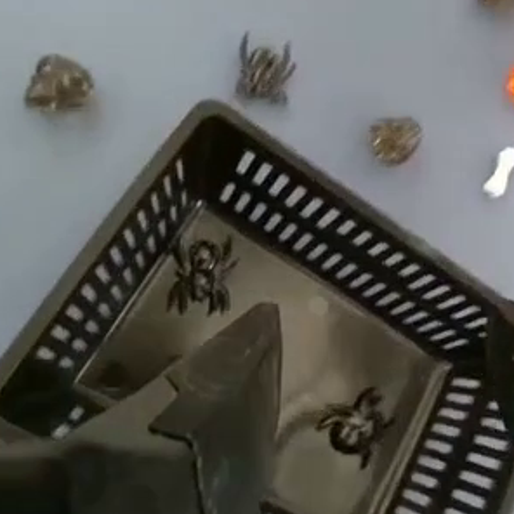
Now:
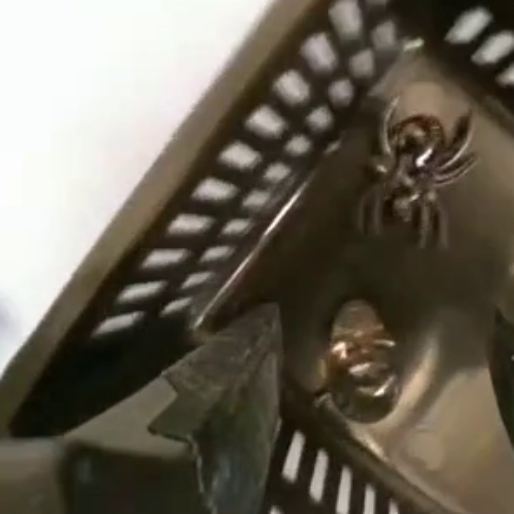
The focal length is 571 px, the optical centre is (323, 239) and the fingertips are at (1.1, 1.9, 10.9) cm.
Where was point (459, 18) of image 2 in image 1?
[225, 187]
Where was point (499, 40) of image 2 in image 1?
[244, 196]
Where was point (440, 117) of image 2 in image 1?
[215, 241]
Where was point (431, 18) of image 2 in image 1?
[205, 188]
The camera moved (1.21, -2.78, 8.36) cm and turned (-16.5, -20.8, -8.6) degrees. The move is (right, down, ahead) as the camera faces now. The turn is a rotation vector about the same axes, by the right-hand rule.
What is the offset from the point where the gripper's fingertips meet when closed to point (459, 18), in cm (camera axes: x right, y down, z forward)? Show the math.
Same point in image 1: (225, 187)
Lens distortion: too large to triangulate
Depth by eye ≈ 10.9 cm
Right of the camera = (x - centre x) * depth / focal length = (459 - 323) * 10.9 / 571 = 2.6 cm
Down from the camera = (y - centre y) * depth / focal length = (18 - 239) * 10.9 / 571 = -4.2 cm
From the fingertips = (right, down, depth) - fingertips = (2.6, -4.2, 10.9) - (1.1, 1.9, 10.9) = (1.5, -6.1, 0.0) cm
Between the fingers? no
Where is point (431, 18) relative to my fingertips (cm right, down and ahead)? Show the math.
Same point in image 1: (205, 188)
Lens distortion: too large to triangulate
Depth by eye ≈ 11.4 cm
Right of the camera = (x - centre x) * depth / focal length = (431 - 323) * 11.4 / 571 = 2.2 cm
Down from the camera = (y - centre y) * depth / focal length = (18 - 239) * 11.4 / 571 = -4.4 cm
From the fingertips = (right, down, depth) - fingertips = (2.2, -4.4, 11.4) - (1.1, 1.9, 10.9) = (1.1, -6.3, 0.5) cm
Between the fingers? no
